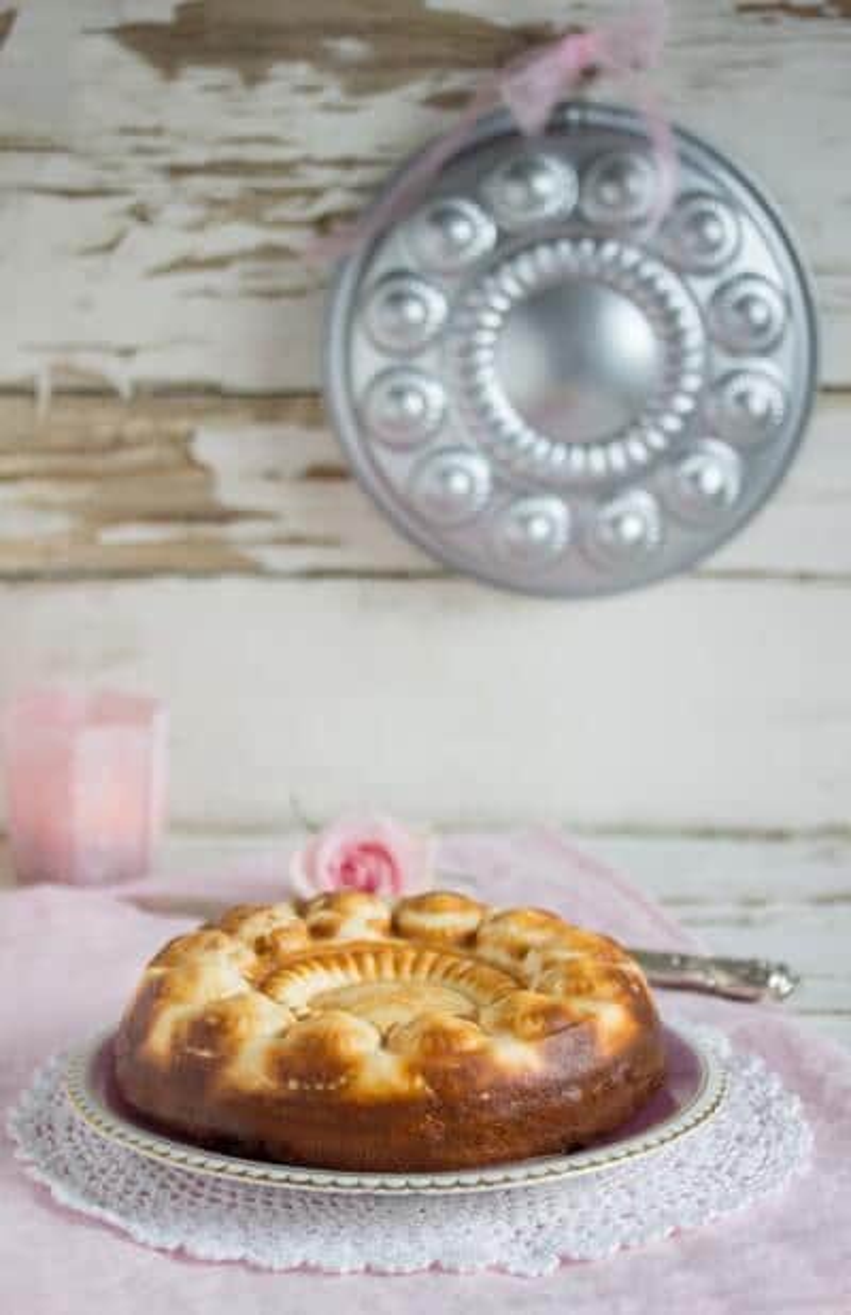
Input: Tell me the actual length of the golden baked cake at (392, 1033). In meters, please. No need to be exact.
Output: 0.2 m
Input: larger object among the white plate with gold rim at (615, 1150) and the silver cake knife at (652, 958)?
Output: the silver cake knife
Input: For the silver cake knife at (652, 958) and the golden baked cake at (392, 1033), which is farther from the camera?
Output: the silver cake knife
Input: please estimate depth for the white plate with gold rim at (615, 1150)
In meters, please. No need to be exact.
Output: 1.1 m
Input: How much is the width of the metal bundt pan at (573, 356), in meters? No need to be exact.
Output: 0.3 m
